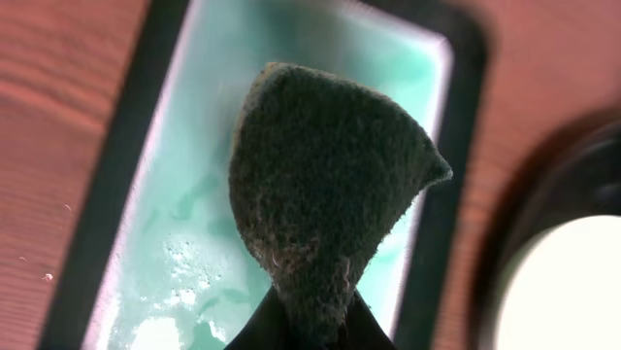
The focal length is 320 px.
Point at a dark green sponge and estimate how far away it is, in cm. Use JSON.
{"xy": [337, 159], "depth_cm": 7.2}
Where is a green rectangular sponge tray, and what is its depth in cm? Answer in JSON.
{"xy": [186, 282], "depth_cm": 17.7}
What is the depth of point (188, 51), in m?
0.181
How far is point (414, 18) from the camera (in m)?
0.211
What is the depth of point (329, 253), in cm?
7.0
